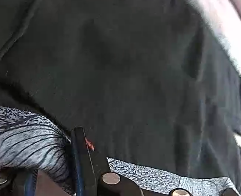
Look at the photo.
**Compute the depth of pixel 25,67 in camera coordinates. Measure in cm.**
Approx. 16.7cm

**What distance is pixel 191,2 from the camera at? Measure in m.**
Approx. 0.385m

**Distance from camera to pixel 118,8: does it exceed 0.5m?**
No

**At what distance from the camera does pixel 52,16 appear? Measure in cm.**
Approx. 19.6cm

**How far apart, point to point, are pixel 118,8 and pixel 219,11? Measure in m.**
Approx. 0.344m

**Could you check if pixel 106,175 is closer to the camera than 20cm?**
Yes

